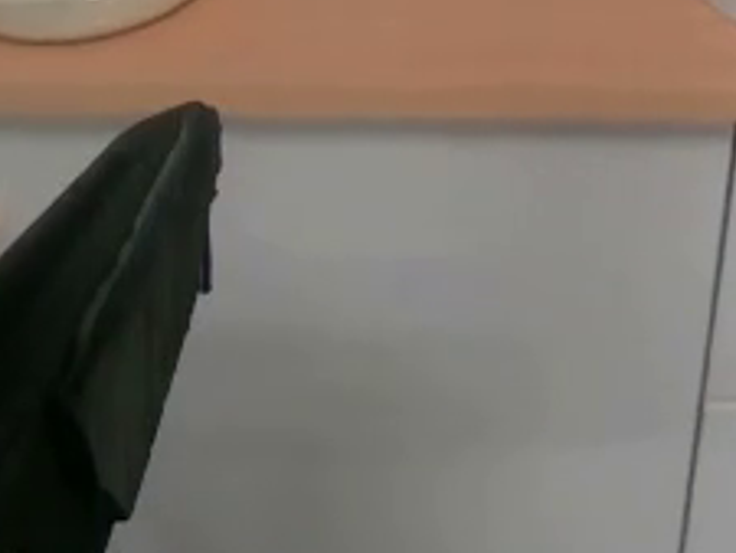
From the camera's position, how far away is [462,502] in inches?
26.93

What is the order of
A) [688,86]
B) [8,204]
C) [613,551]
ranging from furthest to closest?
1. [613,551]
2. [8,204]
3. [688,86]

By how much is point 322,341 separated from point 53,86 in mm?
207

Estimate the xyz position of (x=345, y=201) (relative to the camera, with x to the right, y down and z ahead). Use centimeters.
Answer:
(-0.9, -3.3, 46.6)

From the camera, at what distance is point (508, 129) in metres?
0.415

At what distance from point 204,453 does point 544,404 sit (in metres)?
0.212

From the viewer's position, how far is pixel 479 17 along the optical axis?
392 mm

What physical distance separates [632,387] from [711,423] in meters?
0.055

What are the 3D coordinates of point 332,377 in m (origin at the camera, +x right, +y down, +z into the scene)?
(-0.017, 0.052, 0.586)

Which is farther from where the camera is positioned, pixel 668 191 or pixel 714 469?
pixel 714 469

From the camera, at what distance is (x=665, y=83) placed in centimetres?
36.3

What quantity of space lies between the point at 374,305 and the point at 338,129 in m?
0.123

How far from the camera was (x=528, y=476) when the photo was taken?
0.646m

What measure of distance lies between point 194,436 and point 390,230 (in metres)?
0.238

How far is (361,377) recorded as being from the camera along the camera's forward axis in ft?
1.910

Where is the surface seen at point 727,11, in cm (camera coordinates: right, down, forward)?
(13.4, -9.9, 38.2)

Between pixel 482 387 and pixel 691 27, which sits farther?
pixel 482 387

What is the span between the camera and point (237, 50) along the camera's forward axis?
396 millimetres

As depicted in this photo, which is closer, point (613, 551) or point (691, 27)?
point (691, 27)

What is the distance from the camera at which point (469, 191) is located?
1.471 feet

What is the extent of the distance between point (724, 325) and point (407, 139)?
189 mm

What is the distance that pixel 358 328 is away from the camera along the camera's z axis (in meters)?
0.545

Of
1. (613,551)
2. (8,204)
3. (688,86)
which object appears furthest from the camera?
(613,551)
